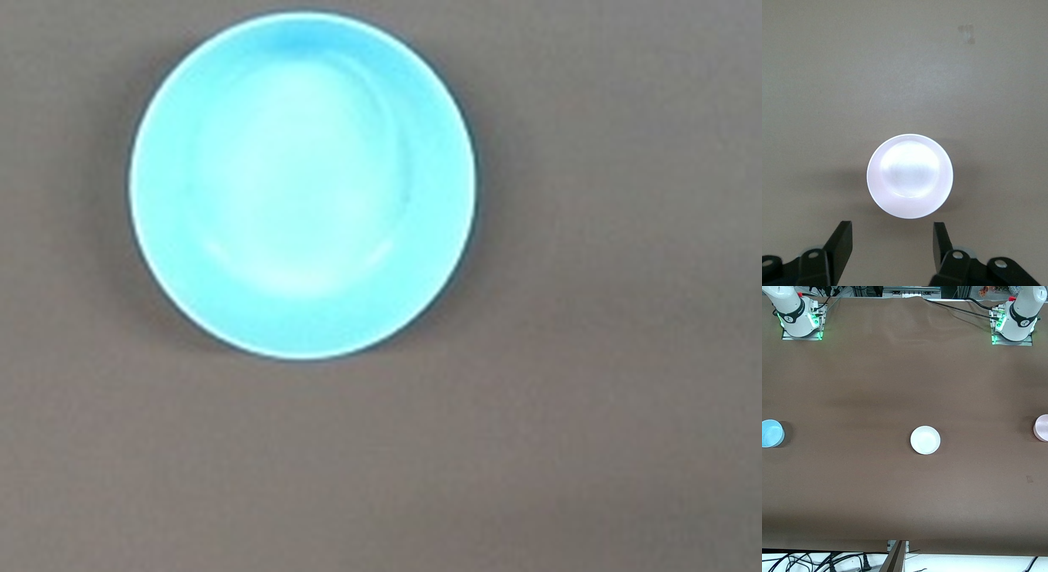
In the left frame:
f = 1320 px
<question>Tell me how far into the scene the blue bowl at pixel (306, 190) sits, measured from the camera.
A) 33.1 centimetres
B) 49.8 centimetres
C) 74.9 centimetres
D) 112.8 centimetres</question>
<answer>B) 49.8 centimetres</answer>
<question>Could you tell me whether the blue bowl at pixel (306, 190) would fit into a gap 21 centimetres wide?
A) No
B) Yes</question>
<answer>B) Yes</answer>
